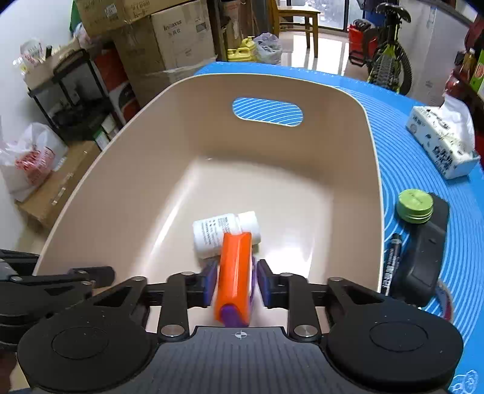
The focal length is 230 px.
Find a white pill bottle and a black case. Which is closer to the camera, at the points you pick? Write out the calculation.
White pill bottle: at (216, 233), depth: about 20.2 cm
Black case: at (423, 258), depth: about 16.7 cm
Depths: 16.7 < 20.2
Closer to the camera: black case
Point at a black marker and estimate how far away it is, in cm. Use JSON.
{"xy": [390, 260], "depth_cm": 19.8}
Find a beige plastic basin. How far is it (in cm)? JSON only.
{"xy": [193, 127], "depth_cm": 26.0}
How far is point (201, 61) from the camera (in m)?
0.887
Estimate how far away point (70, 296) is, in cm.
10.2
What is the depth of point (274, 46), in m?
1.320
